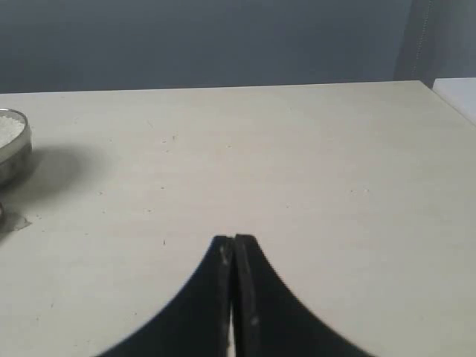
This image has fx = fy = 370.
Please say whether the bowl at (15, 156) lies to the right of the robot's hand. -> No.
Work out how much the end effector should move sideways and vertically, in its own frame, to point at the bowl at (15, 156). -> 9.5 inches left and 2.5 inches down.
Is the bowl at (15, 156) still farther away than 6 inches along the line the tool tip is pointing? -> Yes.
